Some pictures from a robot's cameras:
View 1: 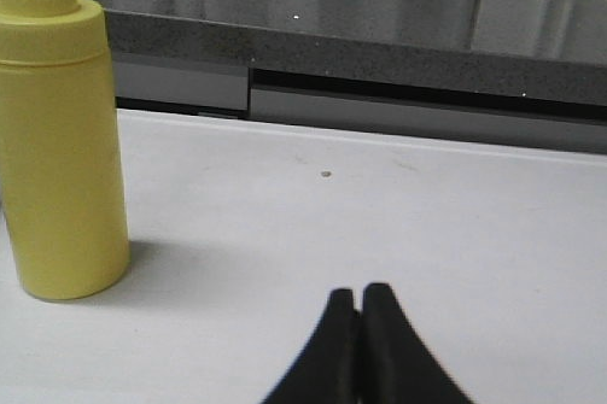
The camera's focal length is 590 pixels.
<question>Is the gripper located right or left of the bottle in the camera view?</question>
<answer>right</answer>
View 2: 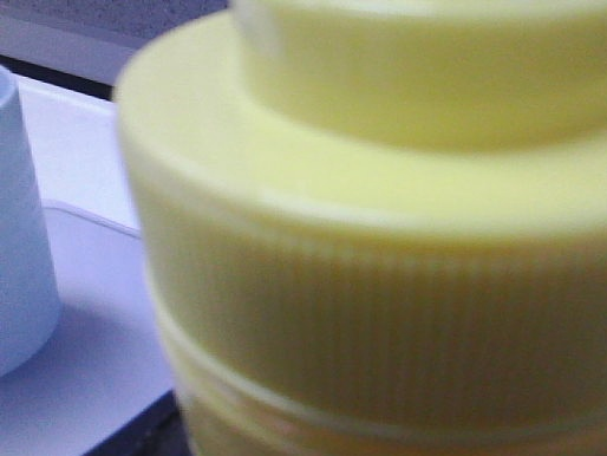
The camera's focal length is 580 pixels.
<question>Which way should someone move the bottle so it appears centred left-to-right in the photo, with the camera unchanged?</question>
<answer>left</answer>
